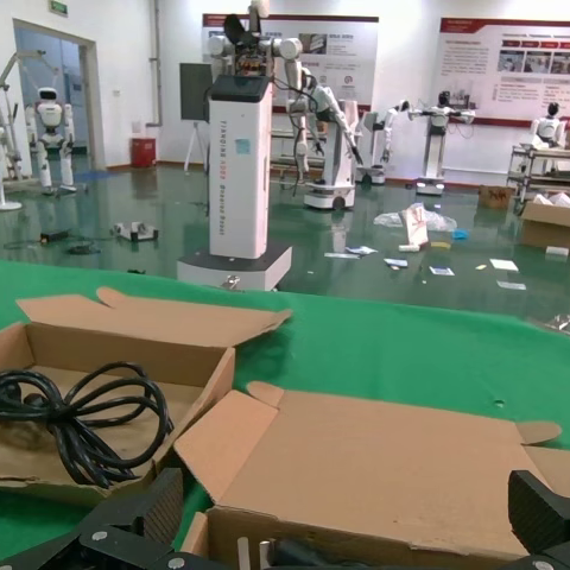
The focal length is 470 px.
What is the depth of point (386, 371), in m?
0.572
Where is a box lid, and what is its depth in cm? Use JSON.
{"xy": [156, 320], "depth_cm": 63.1}
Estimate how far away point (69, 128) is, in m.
5.663
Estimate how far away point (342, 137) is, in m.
5.626
